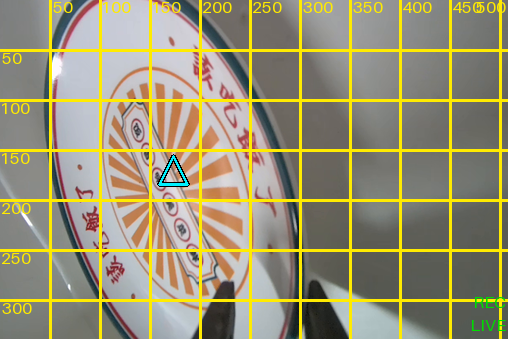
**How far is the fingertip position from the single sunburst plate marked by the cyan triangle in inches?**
2.6 in

